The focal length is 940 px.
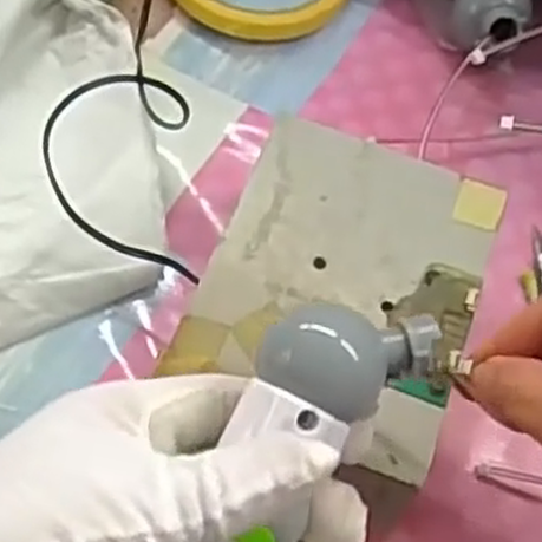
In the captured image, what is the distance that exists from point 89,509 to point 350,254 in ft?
0.475

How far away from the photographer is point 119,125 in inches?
15.40

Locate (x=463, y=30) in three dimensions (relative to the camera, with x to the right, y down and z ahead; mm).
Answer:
(89, -111, 441)

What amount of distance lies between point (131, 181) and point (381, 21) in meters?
0.162

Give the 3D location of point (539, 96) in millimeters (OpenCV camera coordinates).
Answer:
(127, -82, 452)

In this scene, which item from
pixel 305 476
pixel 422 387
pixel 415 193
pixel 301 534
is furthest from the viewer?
pixel 415 193

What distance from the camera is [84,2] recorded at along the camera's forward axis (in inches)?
16.86

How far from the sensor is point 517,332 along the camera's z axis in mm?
298

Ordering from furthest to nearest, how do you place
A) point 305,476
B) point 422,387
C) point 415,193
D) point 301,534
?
point 415,193 > point 422,387 > point 301,534 > point 305,476

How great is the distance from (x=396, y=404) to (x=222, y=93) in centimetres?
18.8

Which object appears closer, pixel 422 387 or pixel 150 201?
pixel 422 387

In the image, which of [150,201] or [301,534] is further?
[150,201]

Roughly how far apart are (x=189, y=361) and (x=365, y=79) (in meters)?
0.200

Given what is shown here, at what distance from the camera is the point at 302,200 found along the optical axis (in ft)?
1.119

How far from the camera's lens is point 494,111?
0.445m

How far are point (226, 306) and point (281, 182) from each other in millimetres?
56

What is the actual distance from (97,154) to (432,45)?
0.591 ft

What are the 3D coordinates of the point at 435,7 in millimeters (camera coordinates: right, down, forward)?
(80, -129, 469)

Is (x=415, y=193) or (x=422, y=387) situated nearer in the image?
(x=422, y=387)

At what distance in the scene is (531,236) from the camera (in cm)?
40.4

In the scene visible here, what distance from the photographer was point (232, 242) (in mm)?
327

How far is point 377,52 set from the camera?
45.5 centimetres

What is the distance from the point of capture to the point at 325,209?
13.40 inches
